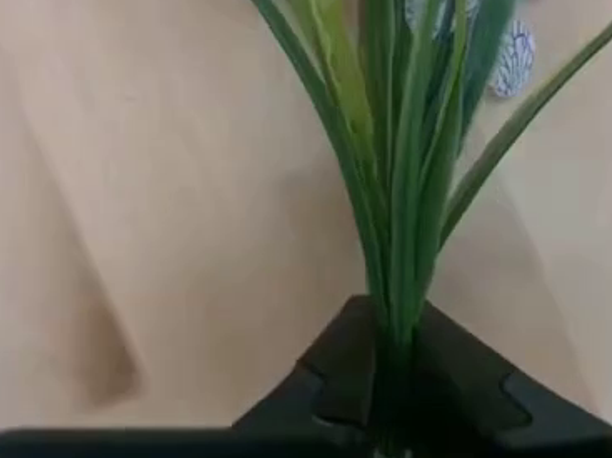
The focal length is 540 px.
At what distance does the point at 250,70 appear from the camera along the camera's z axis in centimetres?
12.2

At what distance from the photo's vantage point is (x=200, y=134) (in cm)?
12.4

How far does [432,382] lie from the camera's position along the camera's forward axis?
0.258ft

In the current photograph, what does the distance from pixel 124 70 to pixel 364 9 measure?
5.6 cm

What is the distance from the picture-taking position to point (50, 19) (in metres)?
0.13

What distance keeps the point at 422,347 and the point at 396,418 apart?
18mm

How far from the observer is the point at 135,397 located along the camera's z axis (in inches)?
5.02

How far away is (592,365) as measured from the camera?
11.7 centimetres

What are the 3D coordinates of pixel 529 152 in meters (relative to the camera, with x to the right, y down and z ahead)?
(0.050, -0.017, 0.117)

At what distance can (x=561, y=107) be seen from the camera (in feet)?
0.38

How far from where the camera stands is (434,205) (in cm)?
9.5

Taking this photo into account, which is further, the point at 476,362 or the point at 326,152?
the point at 326,152

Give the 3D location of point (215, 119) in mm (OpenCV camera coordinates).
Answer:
(-20, -25, 123)

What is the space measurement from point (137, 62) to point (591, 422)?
0.11m

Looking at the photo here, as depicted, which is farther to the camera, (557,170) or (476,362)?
(557,170)

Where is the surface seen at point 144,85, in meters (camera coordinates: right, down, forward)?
(-0.037, -0.033, 0.125)

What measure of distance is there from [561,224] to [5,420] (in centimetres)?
13.6

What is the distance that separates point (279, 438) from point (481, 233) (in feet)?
0.31

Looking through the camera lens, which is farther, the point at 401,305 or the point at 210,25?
the point at 210,25

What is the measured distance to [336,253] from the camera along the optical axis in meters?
0.12

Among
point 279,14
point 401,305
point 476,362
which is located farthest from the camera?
point 279,14

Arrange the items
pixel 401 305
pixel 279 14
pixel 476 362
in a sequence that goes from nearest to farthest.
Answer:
pixel 476 362, pixel 401 305, pixel 279 14

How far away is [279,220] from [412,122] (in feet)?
0.14
